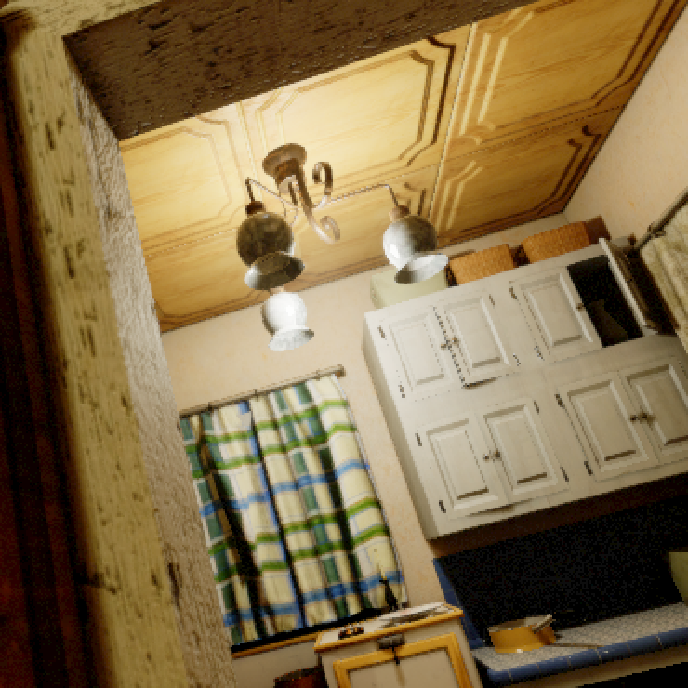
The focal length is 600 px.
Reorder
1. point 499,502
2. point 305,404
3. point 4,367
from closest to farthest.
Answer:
point 4,367 < point 499,502 < point 305,404

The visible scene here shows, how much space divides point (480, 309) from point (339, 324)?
0.84 m

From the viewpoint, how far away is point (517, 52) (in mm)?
2446

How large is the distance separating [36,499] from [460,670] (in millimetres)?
2244

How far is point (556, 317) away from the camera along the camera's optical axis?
303 cm

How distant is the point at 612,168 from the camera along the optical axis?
3.23 meters

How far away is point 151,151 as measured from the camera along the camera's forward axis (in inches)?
86.6

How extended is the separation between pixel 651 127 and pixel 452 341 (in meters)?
1.19

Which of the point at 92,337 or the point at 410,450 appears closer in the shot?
the point at 92,337

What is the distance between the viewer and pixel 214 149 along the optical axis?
2.31 metres

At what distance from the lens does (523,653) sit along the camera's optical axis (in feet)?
8.42

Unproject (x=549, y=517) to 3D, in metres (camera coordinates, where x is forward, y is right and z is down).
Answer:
(3.17, 1.01, 0.90)

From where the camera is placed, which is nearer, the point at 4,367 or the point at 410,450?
the point at 4,367

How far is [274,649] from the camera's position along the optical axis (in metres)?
2.86

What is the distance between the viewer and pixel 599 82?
279 centimetres

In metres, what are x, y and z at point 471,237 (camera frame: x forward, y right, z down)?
(3.71, 0.70, -0.60)

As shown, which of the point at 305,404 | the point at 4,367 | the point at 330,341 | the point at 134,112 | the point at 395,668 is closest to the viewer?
the point at 4,367

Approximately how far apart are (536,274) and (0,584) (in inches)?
117

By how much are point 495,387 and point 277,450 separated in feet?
3.81

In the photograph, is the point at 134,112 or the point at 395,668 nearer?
the point at 134,112

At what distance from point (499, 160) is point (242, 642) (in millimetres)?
2669

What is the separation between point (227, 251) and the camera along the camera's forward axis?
298 centimetres

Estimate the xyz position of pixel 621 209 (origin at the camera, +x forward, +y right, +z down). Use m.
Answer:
(3.24, 1.31, -0.63)
